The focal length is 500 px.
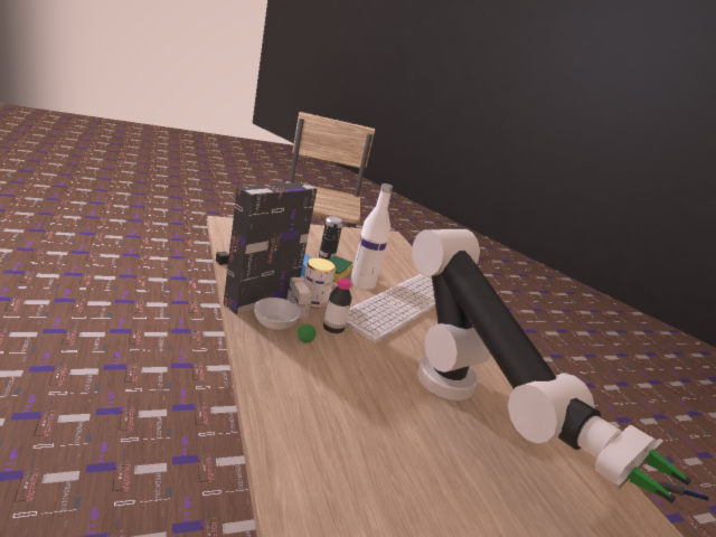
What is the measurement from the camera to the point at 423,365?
3.608 ft

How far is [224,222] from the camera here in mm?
1659

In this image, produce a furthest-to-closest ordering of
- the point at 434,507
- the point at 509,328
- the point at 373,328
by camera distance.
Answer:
the point at 373,328 > the point at 509,328 > the point at 434,507

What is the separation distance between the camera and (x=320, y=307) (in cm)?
128.8

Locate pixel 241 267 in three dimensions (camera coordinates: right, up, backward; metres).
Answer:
(-0.263, 0.001, -1.131)

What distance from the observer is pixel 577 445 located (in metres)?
0.832

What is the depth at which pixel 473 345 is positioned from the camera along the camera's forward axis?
1037mm

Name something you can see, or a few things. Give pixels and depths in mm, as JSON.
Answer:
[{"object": "box", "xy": [266, 242], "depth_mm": 1151}, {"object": "can", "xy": [330, 237], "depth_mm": 1515}, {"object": "bottle", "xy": [373, 243], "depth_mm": 1383}]

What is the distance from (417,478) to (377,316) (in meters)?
0.494

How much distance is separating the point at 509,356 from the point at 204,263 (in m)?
2.159

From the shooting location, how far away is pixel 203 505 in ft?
4.750

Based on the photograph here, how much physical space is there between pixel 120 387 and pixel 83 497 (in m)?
0.458

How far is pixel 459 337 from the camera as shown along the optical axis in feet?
3.358

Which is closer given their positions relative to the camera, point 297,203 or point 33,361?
point 297,203

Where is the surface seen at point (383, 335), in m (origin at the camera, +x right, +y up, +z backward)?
(0.061, -0.161, -1.217)

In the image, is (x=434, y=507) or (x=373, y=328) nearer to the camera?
(x=434, y=507)

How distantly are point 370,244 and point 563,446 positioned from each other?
2.235 ft

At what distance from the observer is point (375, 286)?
1471 mm
